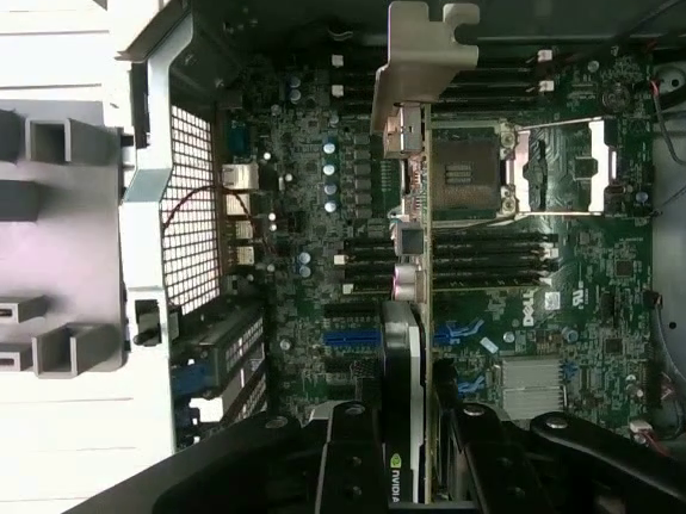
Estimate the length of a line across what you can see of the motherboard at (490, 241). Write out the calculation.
Actual span ≈ 30.5 cm
Edge pixels: (229, 240), (650, 242)
Span in pixels = √((650 − 229)² + (242 − 240)²) = 421 px
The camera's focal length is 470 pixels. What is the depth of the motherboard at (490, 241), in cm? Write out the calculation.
Depth = focal length × actual span ÷ span in pixels = 470 × 30.5 ÷ 421 = 34.0 cm
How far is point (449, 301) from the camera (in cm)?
34.3
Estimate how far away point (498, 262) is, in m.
0.340
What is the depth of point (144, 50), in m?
0.198
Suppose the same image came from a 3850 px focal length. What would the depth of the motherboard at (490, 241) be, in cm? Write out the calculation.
Depth = focal length × actual span ÷ span in pixels = 3850 × 30.5 ÷ 421 = 278.9 cm
